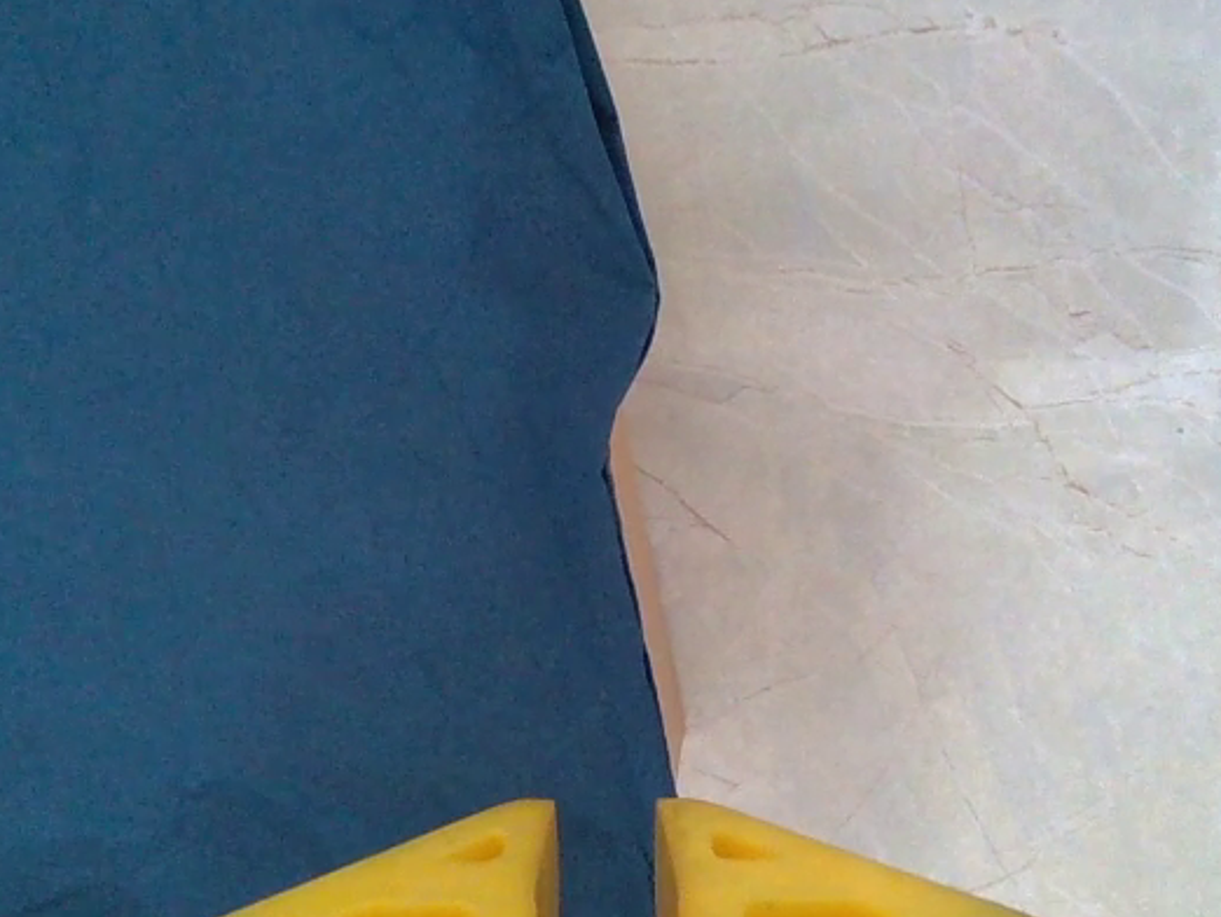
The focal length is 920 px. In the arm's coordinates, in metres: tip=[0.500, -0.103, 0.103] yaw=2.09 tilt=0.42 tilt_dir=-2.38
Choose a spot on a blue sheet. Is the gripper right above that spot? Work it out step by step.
Blue sheet: at (260, 288)
Going straight down, the gripper lands at: (643, 689)
Gap right in the image ≈ -0.059 m
Gap up in the image ≈ 0.067 m
Image right, in the arm's axes = (cos(yaw), sin(yaw)) = (cos(2.09), sin(2.09)) = (-0.496, 0.868)
Image up, in the arm's axes = (-sin(yaw), cos(yaw)) = (-0.868, -0.496)
Move = gap right × image right + gap up × image up = -0.059 × (-0.496, 0.868) + 0.067 × (-0.868, -0.496) = (-0.029, -0.084) m
Target = tip + move = (0.500, -0.103) + (-0.029, -0.084) = (0.471, -0.187) m
Length of the move = √((-0.029)² + (-0.084)²) = 0.089 m
Lined up (within 0.02 m)? 0.089 ≥ 0.02, so no
